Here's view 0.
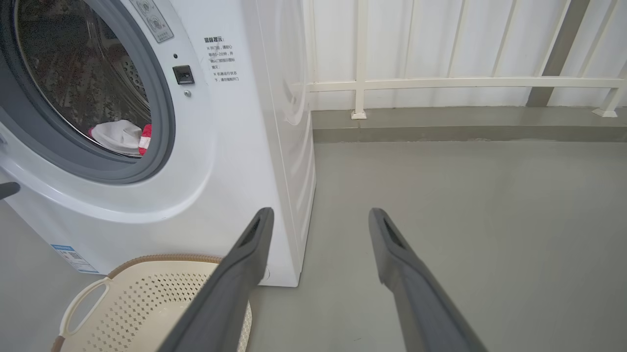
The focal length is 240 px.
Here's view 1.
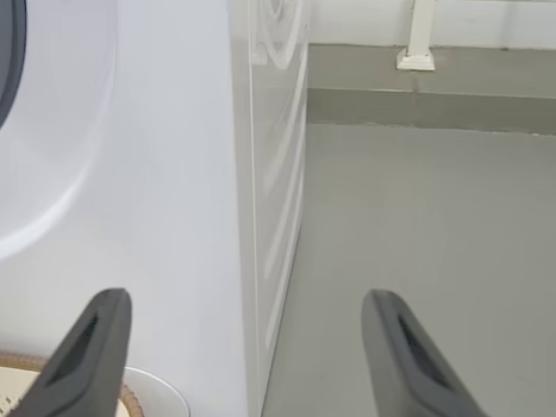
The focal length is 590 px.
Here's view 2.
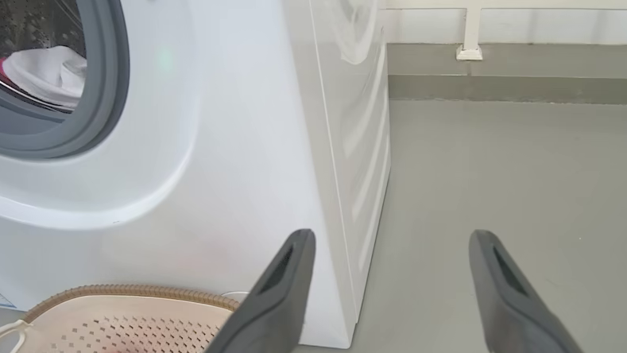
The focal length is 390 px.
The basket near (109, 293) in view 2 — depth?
Maybe 48.6 cm.

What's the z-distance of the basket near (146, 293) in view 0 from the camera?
About 49.6 cm.

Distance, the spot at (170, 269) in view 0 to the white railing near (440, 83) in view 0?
Estimated: 117.4 cm.

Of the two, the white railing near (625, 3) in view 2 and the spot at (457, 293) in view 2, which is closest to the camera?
It's the spot at (457, 293) in view 2.

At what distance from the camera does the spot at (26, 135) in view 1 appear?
38.2 cm.

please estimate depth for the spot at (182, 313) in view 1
About 43.2 cm.

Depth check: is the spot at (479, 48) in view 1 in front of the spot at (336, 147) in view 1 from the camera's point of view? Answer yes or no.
No

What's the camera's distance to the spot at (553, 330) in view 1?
Depth: 69.7 cm.

